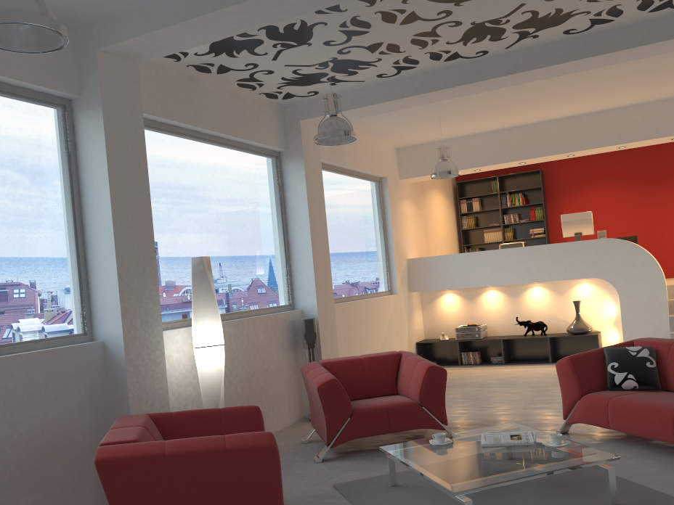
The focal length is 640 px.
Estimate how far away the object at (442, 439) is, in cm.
445.0
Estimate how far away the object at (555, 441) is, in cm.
415.4
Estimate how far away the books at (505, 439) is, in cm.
435.7
